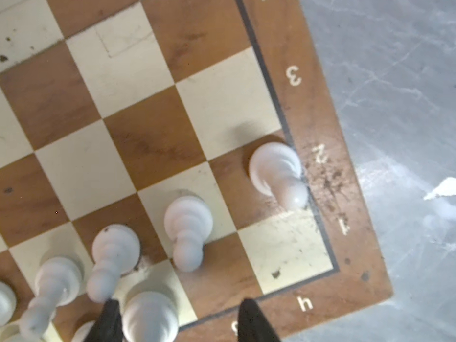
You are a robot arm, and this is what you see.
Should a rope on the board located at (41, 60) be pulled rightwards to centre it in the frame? yes
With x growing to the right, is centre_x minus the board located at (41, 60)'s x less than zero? no
